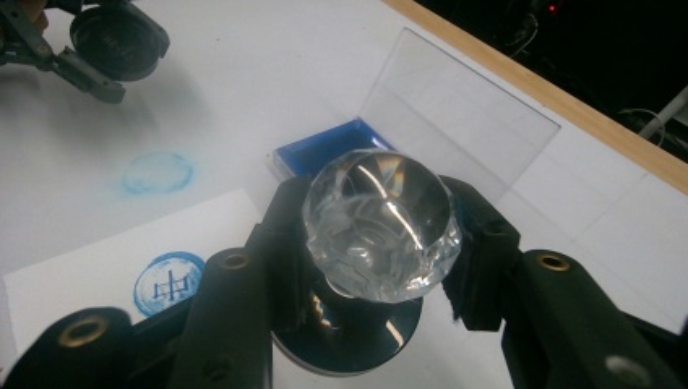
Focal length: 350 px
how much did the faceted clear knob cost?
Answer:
I can't tell its price from a photo.
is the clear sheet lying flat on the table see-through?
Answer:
Yes, you can see the table through it.
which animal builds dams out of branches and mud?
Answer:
The beaver.
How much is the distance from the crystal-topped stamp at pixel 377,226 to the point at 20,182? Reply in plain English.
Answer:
In the real scene, the crystal-topped stamp at pixel 377,226 and the point at 20,182 are separated by 28.3 cm, point to point.
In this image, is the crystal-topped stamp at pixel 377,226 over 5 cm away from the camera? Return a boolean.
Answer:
True
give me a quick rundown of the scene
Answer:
A black gripper is holding a faceted, clear knob with a dark round base over a white table. Nearby are a blue pad, a transparent sheet, and a piece of white paper with a round blue mark. Part of another dark gripper-like device holding a round black object shows at the top left.
